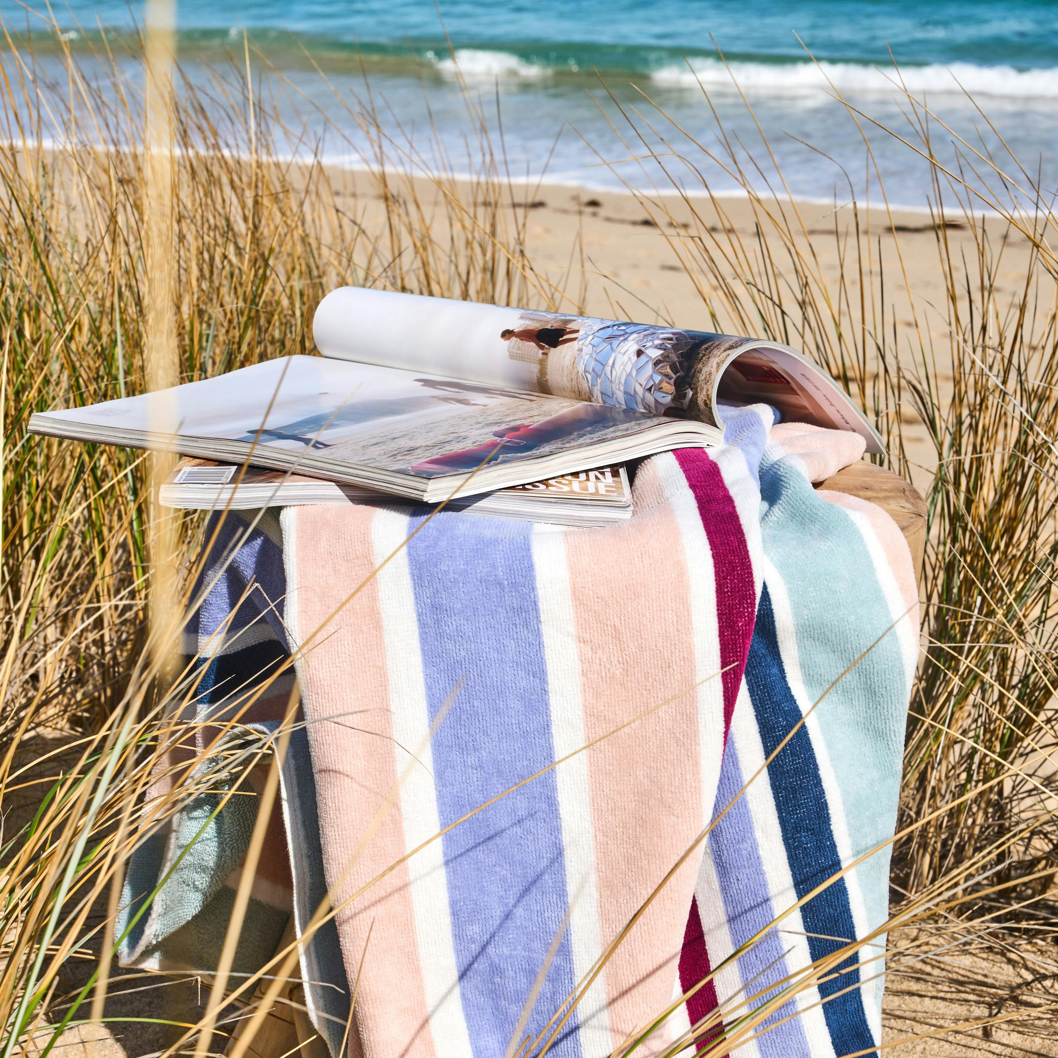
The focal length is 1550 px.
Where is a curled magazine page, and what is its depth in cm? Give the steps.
Pixel: (584, 359)
Edge pixels: (313, 321), (872, 426)
Apparent size = √((872 - 313)² + (426 - 321)²) = 569 px
True size ≈ 32.9 cm
Distance = focal length × true size / apparent size = 1550 × 32.9 / 569 = 89.6 cm
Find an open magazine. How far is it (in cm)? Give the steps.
Pixel: (468, 395)
Edge pixels: (30, 420), (830, 382)
Apparent size = √((830 - 30)² + (420 - 382)²) = 801 px
True size ≈ 43.8 cm
Distance = focal length × true size / apparent size = 1550 × 43.8 / 801 = 84.8 cm
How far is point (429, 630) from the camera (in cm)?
74.7
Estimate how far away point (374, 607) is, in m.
0.746
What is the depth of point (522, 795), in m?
0.751
